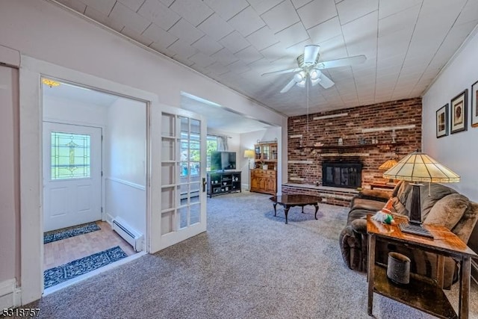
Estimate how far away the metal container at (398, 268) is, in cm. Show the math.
Endpoints: (398, 252), (398, 284)
Real span ≈ 25.7 cm
Span in pixels = 284 − 252 = 32 px
Focal length ≈ 190 px
Depth = focal length × real span ÷ span in pixels = 190 × 25.7 ÷ 32 = 152.6 cm
